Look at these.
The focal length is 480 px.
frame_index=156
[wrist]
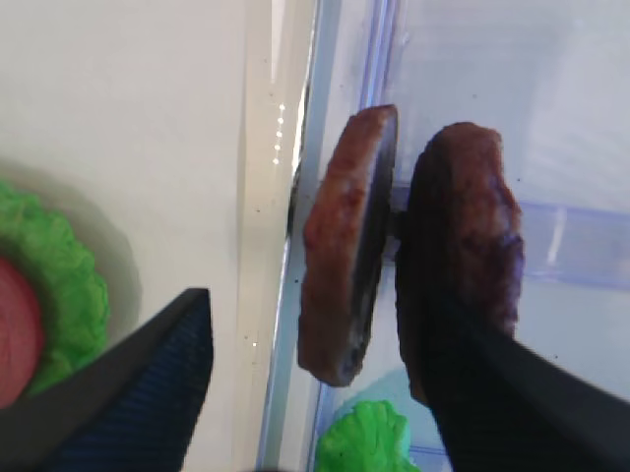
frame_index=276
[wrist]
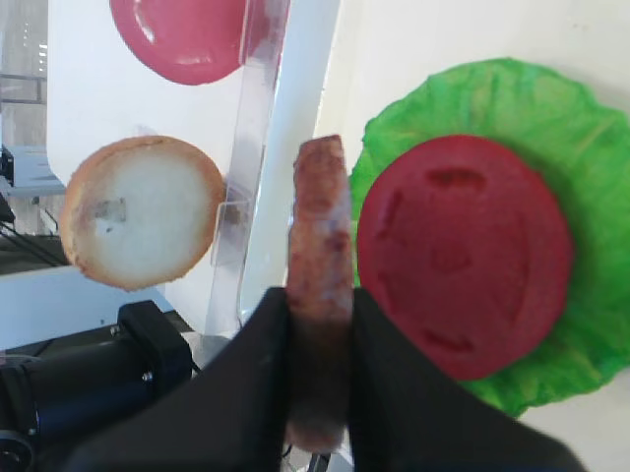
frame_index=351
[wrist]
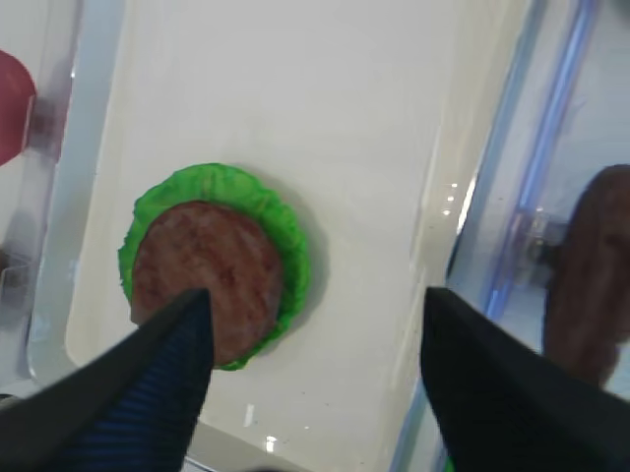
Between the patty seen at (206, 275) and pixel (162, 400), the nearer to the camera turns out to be pixel (162, 400).
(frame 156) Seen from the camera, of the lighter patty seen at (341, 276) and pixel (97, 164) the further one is pixel (97, 164).
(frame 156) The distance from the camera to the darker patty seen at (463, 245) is 11.7 centimeters.
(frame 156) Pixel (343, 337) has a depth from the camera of 12.1 centimeters.
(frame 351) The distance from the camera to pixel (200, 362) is 11.0 centimeters.
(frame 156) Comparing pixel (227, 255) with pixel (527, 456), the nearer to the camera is pixel (527, 456).
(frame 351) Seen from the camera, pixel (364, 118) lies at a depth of 26.7 centimeters.
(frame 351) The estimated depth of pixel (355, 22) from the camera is 26.3 centimeters.
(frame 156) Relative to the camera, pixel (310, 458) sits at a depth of 23.7 centimeters.
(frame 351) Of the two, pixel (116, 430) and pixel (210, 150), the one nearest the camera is pixel (116, 430).
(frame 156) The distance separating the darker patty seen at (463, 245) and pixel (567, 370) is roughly 15.2 centimeters.
